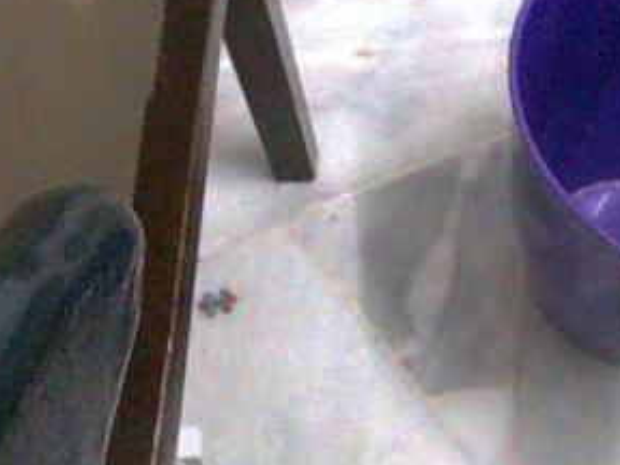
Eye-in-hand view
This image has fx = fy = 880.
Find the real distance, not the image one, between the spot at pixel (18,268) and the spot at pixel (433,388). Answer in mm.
~674 millimeters
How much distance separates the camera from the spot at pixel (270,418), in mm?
~730 millimeters
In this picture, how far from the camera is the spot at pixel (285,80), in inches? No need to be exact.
~27 inches
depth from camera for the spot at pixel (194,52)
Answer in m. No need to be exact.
~0.38 meters
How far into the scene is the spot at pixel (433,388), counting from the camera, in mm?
~728 millimeters
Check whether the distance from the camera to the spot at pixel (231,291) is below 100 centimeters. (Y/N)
Y
